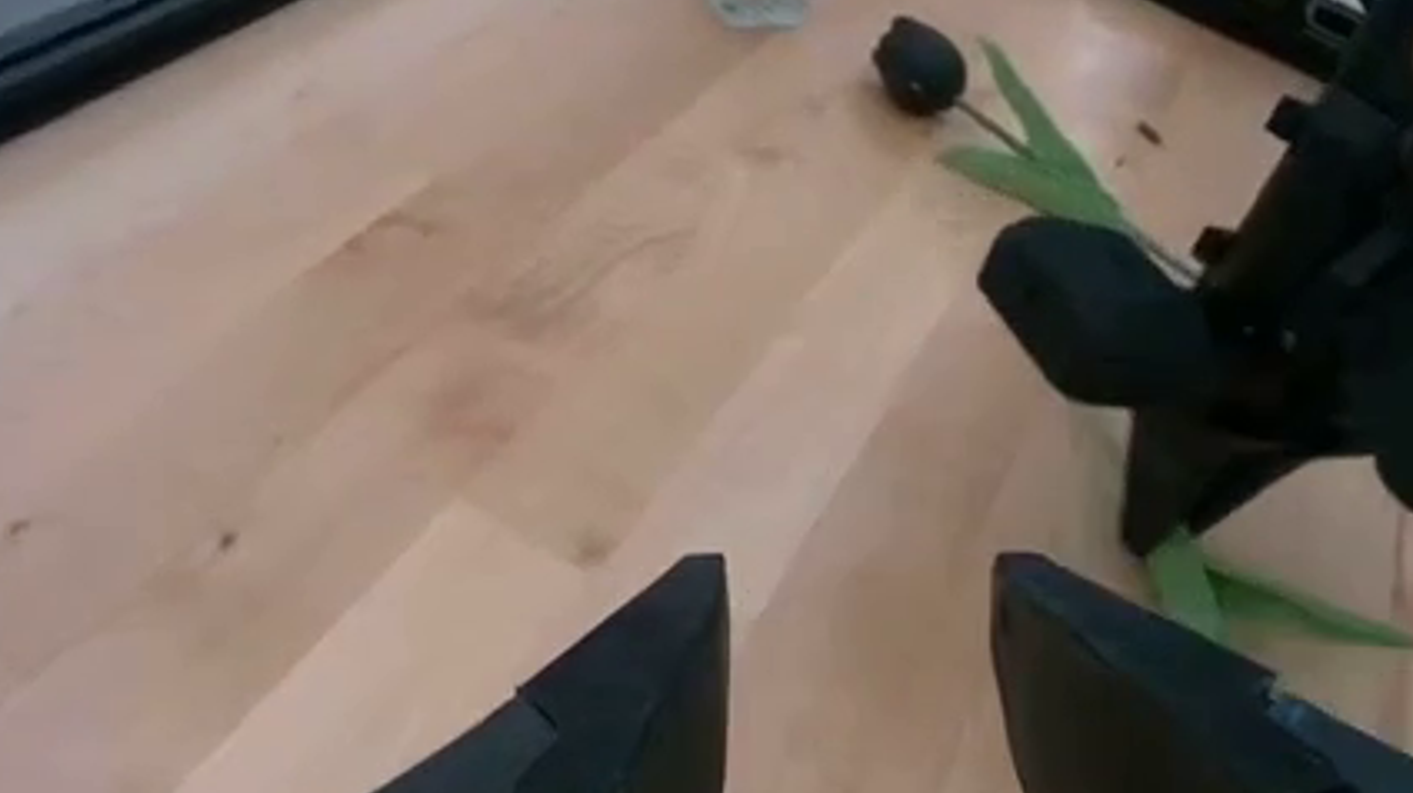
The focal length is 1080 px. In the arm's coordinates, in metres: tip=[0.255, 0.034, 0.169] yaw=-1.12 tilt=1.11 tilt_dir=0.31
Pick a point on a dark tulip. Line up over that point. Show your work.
Dark tulip: pixel (918, 61)
Going straight down, the gripper lands: below the picture
Offset right in the picture ≈ 0.100 m
Offset up in the picture ≈ 0.398 m
Picture right, in the arm's axes = (cos(yaw), sin(yaw)) = (cos(-1.12), sin(-1.12)) = (0.436, -0.900)
Picture up, in the arm's axes = (-sin(yaw), cos(yaw)) = (0.900, 0.436)
Move = offset right × picture right + offset up × picture up = 0.100 × (0.436, -0.900) + 0.398 × (0.900, 0.436) = (0.402, 0.084) m
New position = tip + move = (0.255, 0.034) + (0.402, 0.084) = (0.657, 0.118) m
Distance to move = √(0.402² + 0.084²) = 0.411 m
Lined up already (within 0.02 m)? 0.411 ≥ 0.02, so no
